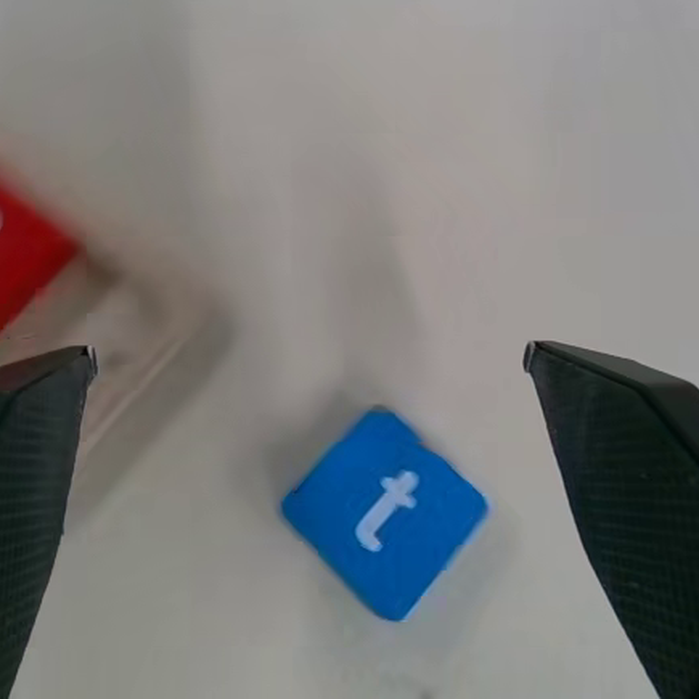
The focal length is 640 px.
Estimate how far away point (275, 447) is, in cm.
14.0
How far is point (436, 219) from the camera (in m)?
0.167
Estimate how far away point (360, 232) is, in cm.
16.4
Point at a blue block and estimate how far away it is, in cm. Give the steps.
Position in the image: (386, 513)
Endpoints: (325, 456), (443, 567)
Span in the image = √((443 - 325)² + (567 - 456)²) = 162 px
Real span ≈ 3.3 cm
Depth = focal length · real span / span in the image = 640 · 3.3 / 162 = 13.0 cm
